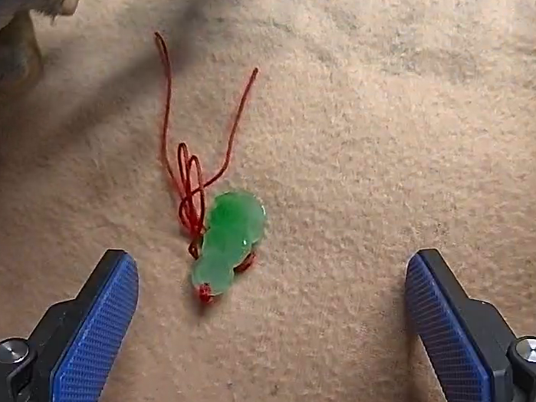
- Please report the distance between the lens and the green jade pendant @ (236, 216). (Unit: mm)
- 135 millimetres
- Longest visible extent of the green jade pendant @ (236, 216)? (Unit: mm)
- 31 millimetres
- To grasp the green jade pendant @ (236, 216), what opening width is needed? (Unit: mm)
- 15 millimetres
